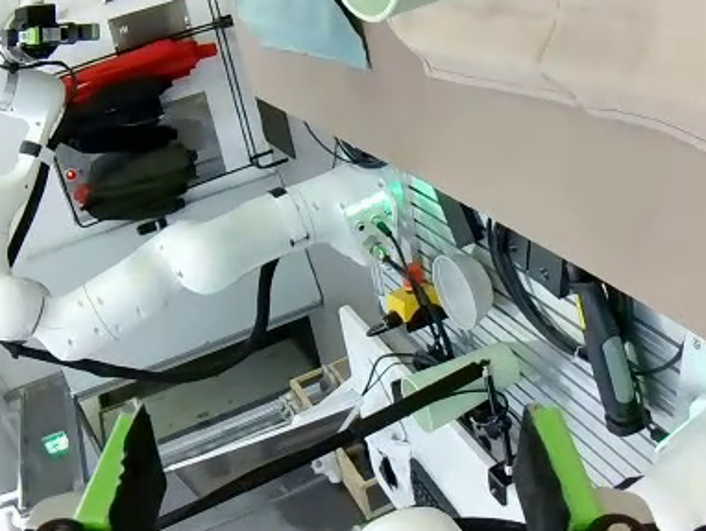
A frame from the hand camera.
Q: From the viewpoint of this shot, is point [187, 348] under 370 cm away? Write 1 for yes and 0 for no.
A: 0
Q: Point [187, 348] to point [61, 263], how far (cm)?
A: About 106.9 cm.
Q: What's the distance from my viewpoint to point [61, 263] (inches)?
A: 167.0 in or so.
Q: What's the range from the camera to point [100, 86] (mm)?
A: Depth: 3779 mm.
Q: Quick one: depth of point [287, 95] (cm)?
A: About 101.0 cm.
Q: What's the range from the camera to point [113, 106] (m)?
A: Point [113, 106] sits about 3.915 m away.
